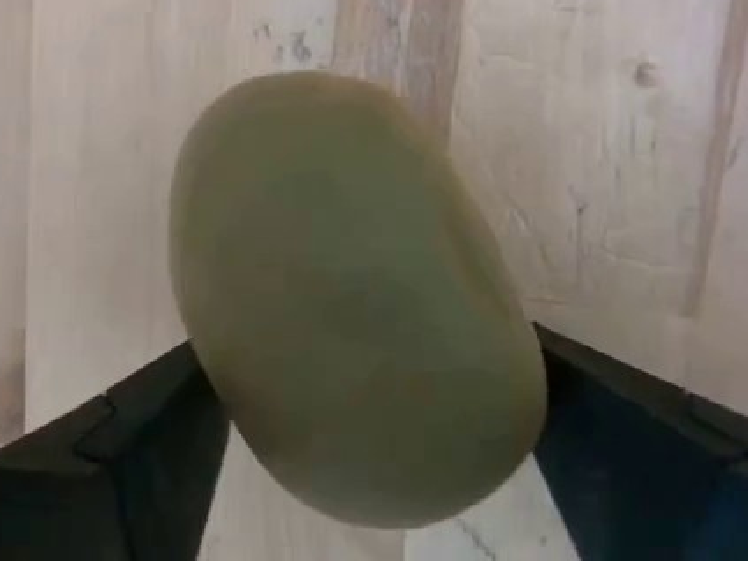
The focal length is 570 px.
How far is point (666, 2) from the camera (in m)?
0.097
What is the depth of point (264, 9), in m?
0.115
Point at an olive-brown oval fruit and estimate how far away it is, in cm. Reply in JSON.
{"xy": [359, 331], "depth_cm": 7.3}
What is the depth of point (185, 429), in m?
0.077
